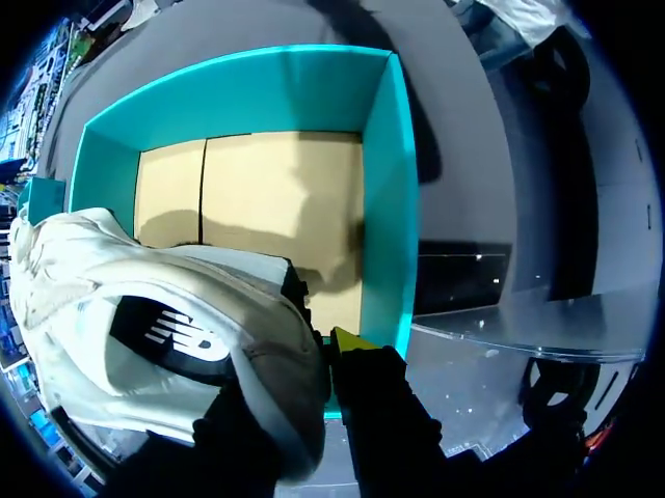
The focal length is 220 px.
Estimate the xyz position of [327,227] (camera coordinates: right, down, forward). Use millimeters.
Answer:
(2, -25, 265)

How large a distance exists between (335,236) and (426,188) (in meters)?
0.142

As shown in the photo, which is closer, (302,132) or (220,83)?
(220,83)

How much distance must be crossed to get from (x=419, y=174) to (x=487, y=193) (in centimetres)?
13.1

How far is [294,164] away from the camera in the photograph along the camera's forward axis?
0.845 feet

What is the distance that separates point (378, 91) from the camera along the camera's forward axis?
0.535 feet

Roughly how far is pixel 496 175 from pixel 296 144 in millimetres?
320

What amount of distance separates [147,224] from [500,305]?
0.600 metres

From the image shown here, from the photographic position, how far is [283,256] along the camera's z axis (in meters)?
0.265

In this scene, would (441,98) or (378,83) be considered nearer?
(378,83)

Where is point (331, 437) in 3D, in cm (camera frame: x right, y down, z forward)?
(1.0, 34.5, 29.1)

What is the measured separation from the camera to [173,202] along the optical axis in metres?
0.254

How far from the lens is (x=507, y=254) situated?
0.282 m

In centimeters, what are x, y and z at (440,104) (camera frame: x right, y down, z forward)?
(18.1, -22.9, 25.9)

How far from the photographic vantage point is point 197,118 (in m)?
0.196

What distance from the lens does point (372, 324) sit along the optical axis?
21.6cm

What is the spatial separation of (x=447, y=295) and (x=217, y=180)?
358mm

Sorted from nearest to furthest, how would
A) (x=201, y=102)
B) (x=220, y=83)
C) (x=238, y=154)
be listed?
(x=220, y=83)
(x=201, y=102)
(x=238, y=154)

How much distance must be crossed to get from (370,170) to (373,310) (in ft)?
0.493

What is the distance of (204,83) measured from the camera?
13.9cm

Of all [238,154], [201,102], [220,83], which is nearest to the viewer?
[220,83]

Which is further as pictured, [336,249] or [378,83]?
[336,249]

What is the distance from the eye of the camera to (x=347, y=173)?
0.261 metres
